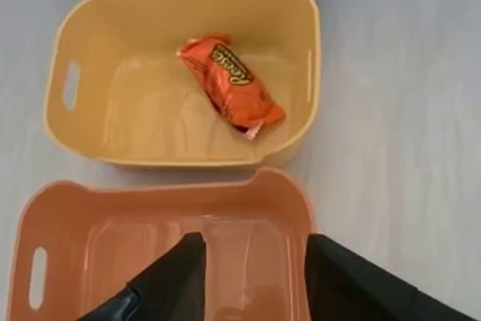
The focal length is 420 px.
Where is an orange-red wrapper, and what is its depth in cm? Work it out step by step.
Position in the image: (245, 105)
Edge pixels: (196, 39), (263, 127)
Apparent span = sqrt((263 - 196)**2 + (127 - 39)**2) = 111 px
Real span ~ 7.1 cm
Distance = focal length * real span / apparent span = 420 * 7.1 / 111 = 26.9 cm
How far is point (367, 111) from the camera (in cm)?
26.4
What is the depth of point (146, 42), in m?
0.29
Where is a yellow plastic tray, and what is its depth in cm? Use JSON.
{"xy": [132, 115], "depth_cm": 29.1}
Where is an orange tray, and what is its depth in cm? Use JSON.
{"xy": [104, 231], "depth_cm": 26.9}
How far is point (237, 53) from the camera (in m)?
0.28
